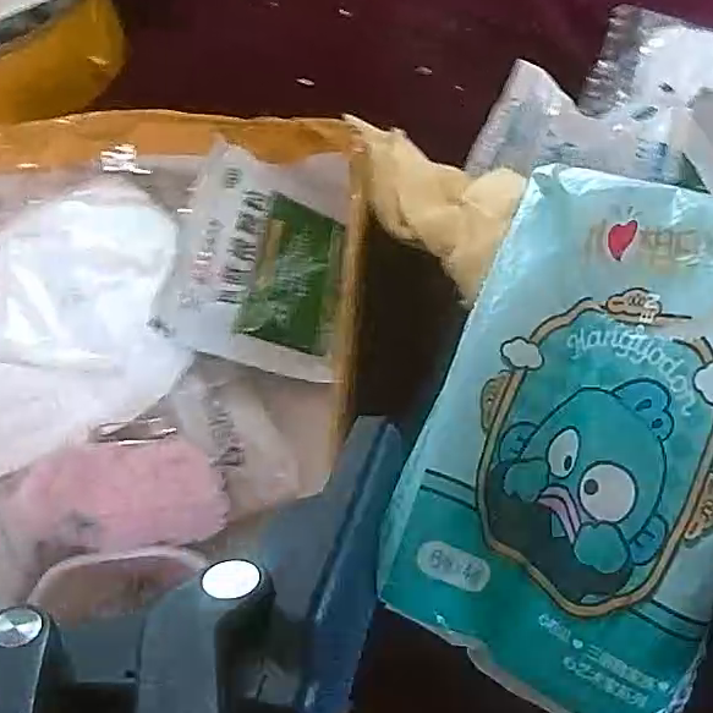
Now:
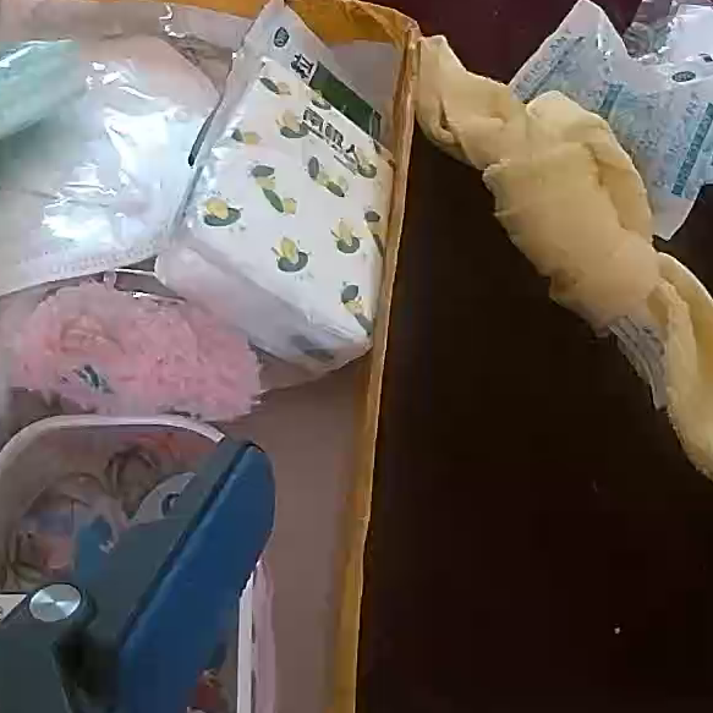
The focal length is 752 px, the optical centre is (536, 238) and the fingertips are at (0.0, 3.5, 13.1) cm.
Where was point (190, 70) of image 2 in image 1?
[158, 219]
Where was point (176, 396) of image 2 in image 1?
[157, 527]
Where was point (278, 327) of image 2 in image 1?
[241, 449]
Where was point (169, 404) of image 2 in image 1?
[152, 535]
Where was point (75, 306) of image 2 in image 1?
[70, 463]
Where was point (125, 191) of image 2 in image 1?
[103, 353]
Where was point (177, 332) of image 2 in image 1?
[155, 469]
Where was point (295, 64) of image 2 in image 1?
[246, 199]
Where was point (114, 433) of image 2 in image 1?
[118, 567]
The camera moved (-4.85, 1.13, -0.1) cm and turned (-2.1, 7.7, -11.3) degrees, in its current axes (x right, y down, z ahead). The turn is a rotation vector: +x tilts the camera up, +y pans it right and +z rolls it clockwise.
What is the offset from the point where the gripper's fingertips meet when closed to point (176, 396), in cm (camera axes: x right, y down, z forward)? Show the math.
Match in image 1: (157, 527)
Lens distortion: too large to triangulate
Depth by eye ~ 14.5 cm
Right of the camera ~ -7.7 cm
Down from the camera ~ 3.4 cm
From the fingertips = (right, down, depth) - fingertips = (-7.7, 3.4, 14.5) - (0.0, 3.5, 13.1) = (-7.7, -0.1, 1.4) cm
Would the fingertips close on that exact spot? no
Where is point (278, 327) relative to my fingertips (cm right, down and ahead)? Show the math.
Match in image 1: (241, 449)
Lens distortion: too large to triangulate
Depth by eye ~ 16.7 cm
Right of the camera ~ -6.0 cm
Down from the camera ~ 2.1 cm
From the fingertips = (right, down, depth) - fingertips = (-6.0, 2.1, 16.7) - (0.0, 3.5, 13.1) = (-6.0, -1.4, 3.6) cm
Would the fingertips close on that exact spot? no
